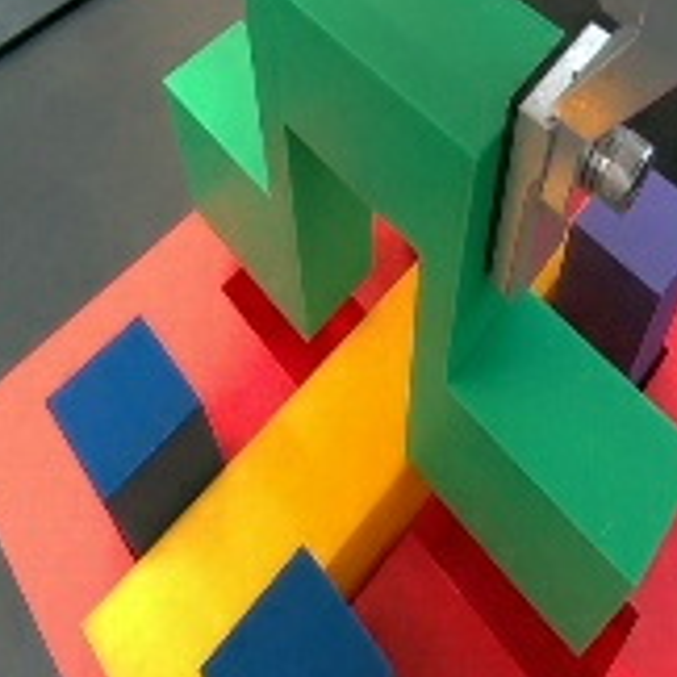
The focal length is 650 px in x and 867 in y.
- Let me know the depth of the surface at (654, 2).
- 8.5 centimetres.
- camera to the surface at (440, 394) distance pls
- 15.4 centimetres.
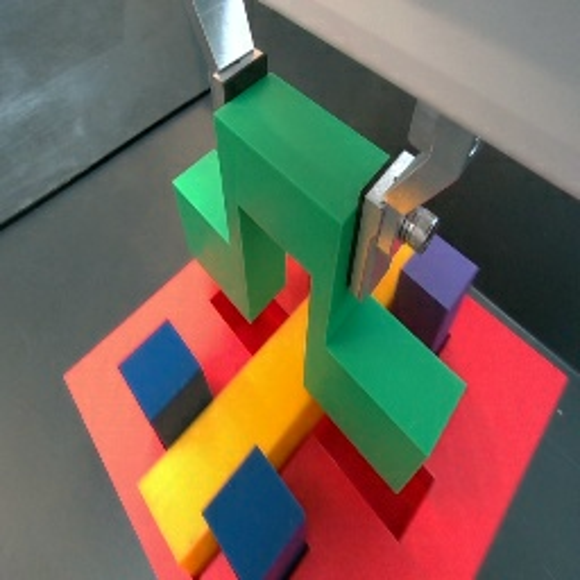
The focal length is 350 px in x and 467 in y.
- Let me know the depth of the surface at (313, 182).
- 11.6 centimetres.
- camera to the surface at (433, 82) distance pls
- 7.0 centimetres.
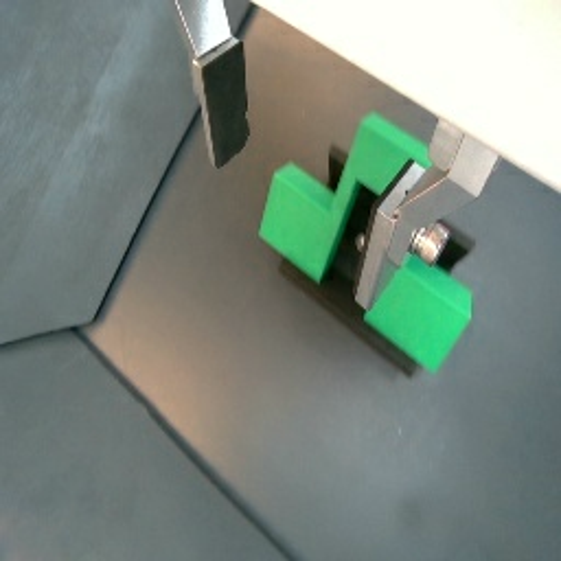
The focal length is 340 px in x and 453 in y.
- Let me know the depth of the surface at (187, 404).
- 31.9 centimetres.
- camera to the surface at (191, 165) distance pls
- 34.9 centimetres.
